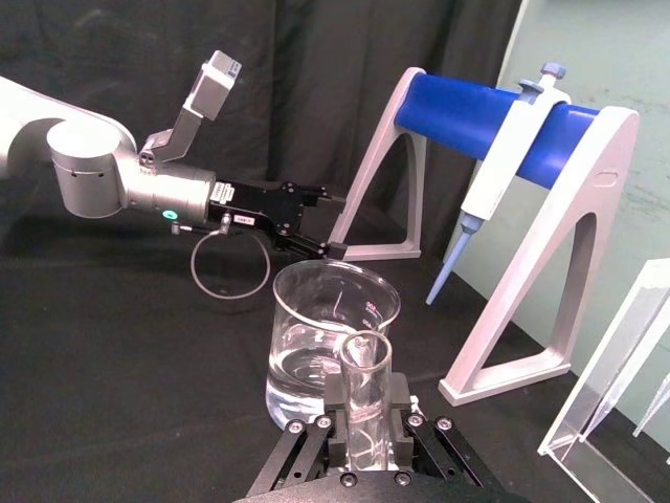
Quick one: depth of the spot at pixel (312, 63)? Reply in plain English.
=> It's roughly 32.0 inches from the lens.
Measure the spot at pixel (98, 101) to the spot at pixel (312, 63), straight line. Reply in plain English.
=> Roughly 15.8 inches.
Tell me the distance between the camera and the spot at pixel (297, 238). Reply in plain English.
=> Depth: 16.7 inches.
